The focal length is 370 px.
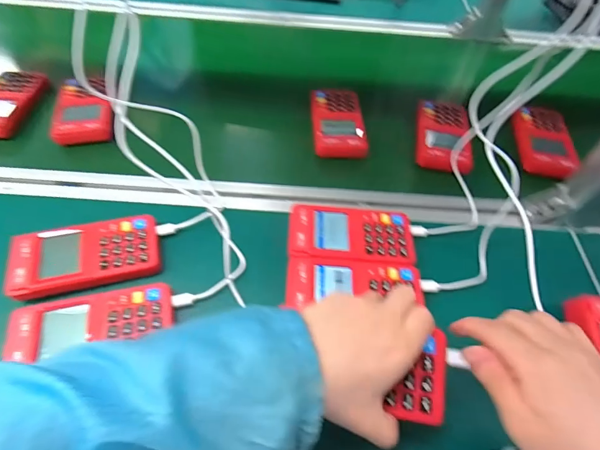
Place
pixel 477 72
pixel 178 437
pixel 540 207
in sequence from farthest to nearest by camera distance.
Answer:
pixel 477 72 > pixel 540 207 > pixel 178 437

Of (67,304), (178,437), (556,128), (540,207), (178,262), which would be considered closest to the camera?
(178,437)

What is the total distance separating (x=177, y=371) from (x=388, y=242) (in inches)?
10.49

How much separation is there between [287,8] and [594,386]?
0.813 metres

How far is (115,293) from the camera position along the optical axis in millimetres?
346

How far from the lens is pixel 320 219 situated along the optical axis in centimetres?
41.1

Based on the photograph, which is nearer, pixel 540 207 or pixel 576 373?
pixel 576 373

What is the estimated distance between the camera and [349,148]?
49.2cm

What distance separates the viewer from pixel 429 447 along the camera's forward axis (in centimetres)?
29.1

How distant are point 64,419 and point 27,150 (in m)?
0.508

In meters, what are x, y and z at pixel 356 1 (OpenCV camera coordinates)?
(0.118, -0.468, 0.766)

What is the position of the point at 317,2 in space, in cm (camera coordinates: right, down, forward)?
(3.7, -47.1, 77.3)

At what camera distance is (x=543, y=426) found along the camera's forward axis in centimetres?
22.1

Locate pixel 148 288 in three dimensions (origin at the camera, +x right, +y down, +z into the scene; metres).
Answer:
(-0.146, 0.061, 0.352)

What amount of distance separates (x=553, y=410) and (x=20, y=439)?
289 mm

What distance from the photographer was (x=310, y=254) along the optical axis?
383 mm

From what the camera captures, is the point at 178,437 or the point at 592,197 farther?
the point at 592,197

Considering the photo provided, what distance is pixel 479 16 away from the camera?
2.261 ft

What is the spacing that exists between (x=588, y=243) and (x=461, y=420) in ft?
0.939

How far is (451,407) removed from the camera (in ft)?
0.964

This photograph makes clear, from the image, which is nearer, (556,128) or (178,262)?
(178,262)

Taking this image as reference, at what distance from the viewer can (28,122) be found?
52.9cm
